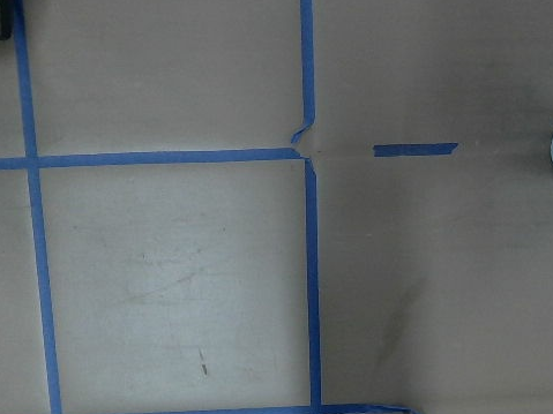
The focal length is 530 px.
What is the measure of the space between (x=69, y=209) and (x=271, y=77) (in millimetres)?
211

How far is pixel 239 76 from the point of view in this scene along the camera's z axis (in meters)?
0.47

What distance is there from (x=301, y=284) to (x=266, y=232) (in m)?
0.06

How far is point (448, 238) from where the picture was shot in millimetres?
477

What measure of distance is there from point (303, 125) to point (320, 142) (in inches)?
0.84

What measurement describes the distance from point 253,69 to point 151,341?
26.0cm

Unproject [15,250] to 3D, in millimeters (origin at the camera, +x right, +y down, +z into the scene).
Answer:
(-231, 39, 480)

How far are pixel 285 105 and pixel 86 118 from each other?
17.2 cm

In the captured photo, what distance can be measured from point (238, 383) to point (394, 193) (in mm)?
226

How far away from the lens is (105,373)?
19.31 inches

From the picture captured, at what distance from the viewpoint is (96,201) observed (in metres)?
0.47

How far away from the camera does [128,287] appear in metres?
0.48

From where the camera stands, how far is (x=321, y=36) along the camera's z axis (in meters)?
0.46

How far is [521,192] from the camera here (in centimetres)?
47.3

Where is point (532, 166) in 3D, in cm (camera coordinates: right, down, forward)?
(22.9, -3.6, 47.1)

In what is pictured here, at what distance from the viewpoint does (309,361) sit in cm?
48.9

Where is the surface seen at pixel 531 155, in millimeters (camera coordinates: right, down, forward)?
(227, -46, 470)

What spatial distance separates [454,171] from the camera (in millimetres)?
471
